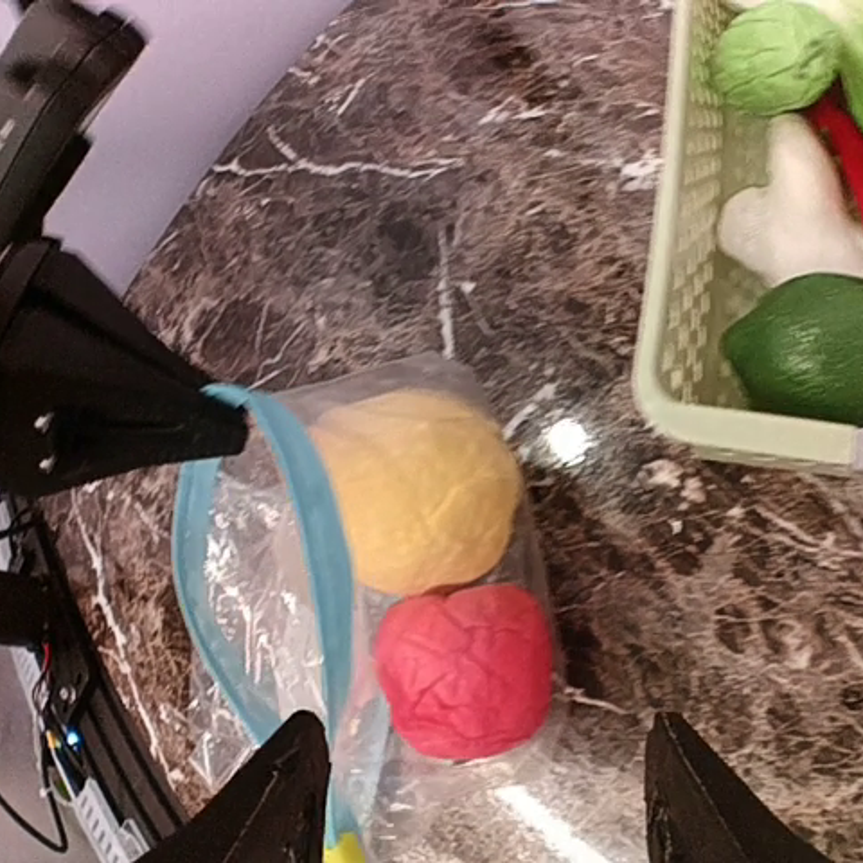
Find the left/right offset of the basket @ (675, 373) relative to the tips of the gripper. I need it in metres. right 0.059
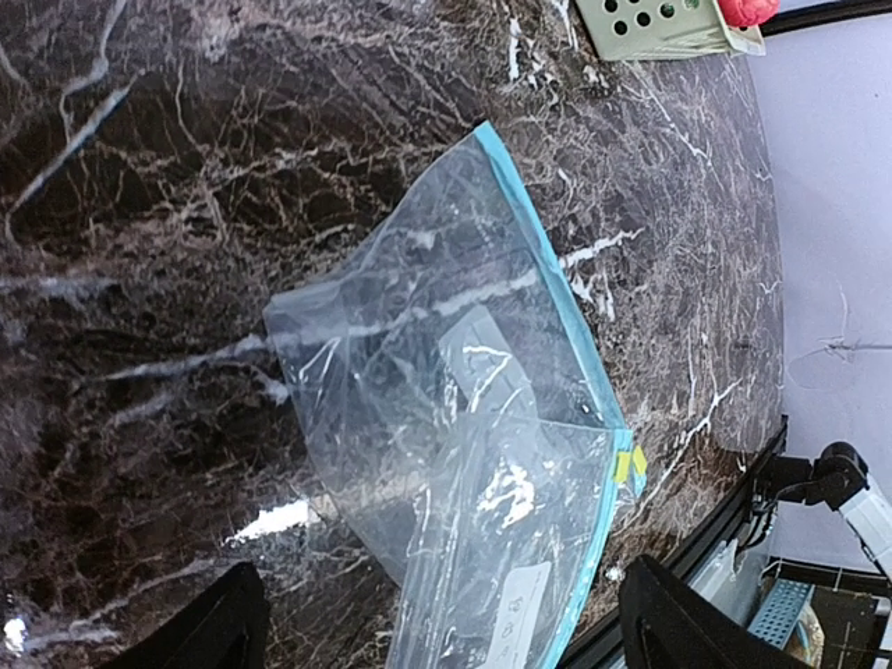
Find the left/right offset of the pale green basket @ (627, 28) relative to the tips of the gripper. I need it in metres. right 0.108
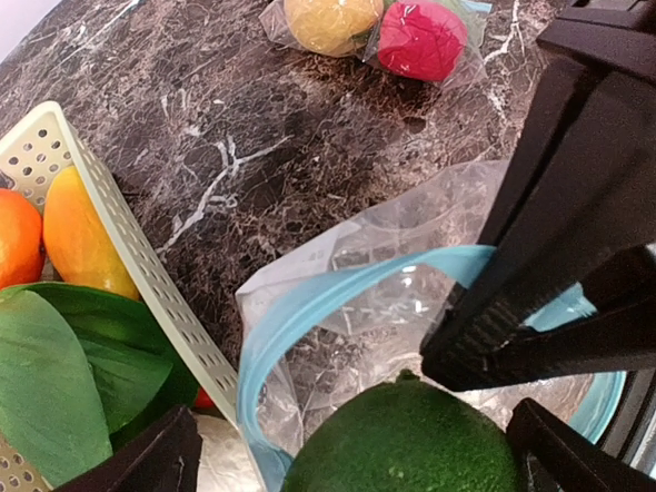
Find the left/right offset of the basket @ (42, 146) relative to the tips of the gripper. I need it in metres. left 0.209
